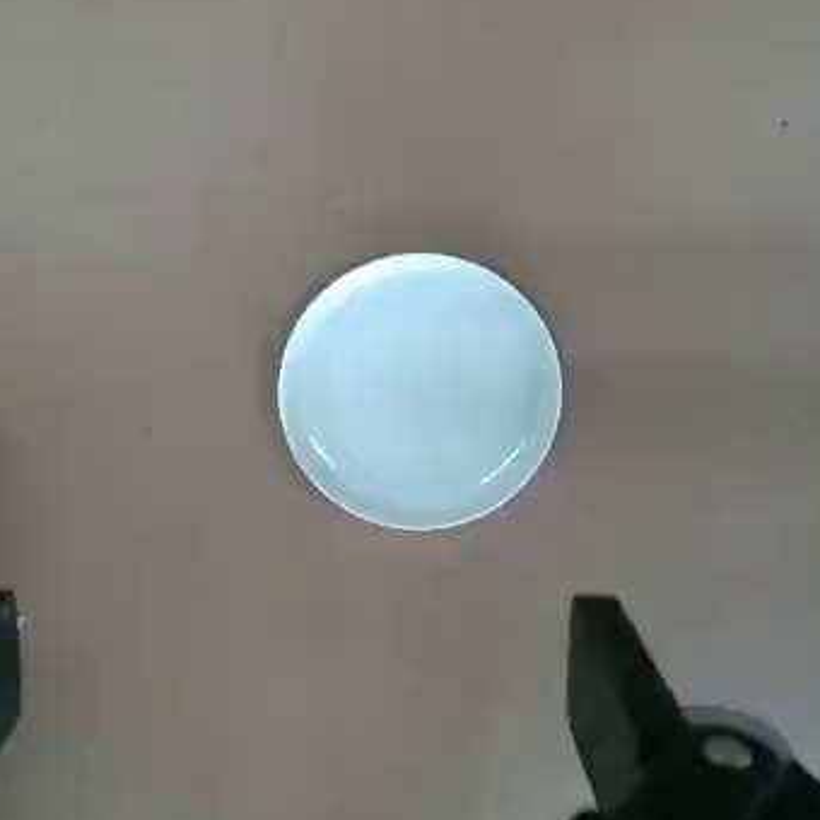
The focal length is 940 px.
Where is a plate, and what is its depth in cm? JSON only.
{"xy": [418, 394], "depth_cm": 62.1}
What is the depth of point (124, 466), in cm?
64.1
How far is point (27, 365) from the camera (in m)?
0.632
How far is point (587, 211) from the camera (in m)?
0.609
